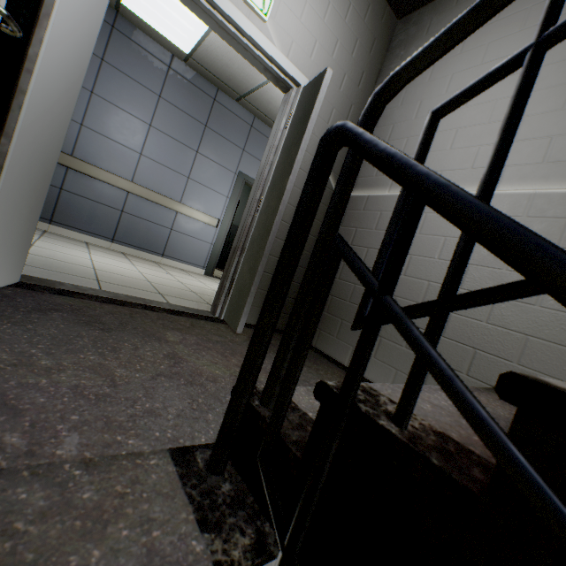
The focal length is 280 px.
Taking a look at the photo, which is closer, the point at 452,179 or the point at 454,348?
the point at 454,348

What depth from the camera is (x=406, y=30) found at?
2.75 m

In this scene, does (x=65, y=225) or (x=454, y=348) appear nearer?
(x=454, y=348)

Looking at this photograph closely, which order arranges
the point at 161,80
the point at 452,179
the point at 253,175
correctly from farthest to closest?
the point at 253,175, the point at 161,80, the point at 452,179

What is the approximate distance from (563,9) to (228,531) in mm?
3168

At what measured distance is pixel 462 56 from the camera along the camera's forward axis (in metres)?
2.23

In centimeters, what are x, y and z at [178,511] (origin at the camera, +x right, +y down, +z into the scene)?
(-22, 48, 60)

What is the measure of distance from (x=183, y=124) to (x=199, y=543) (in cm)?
562

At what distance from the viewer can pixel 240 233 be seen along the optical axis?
8.17ft

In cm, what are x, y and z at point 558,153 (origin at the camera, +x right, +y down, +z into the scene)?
(159, -75, 163)

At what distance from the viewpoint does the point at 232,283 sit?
243 centimetres

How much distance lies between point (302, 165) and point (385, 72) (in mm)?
1349

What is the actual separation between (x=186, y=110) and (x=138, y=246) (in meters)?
2.47

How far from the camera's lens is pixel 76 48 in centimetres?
139

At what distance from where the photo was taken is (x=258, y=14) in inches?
80.8

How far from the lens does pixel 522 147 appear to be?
1773 mm

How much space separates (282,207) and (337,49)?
5.42 feet

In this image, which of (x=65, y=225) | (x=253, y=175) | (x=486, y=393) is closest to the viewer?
(x=486, y=393)

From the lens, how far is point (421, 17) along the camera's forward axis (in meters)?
2.65

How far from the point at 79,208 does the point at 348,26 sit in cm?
426

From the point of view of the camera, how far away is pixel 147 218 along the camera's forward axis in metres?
4.88

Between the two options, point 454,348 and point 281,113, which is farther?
point 281,113

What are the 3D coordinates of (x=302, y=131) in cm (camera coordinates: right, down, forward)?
(15, -114, 212)
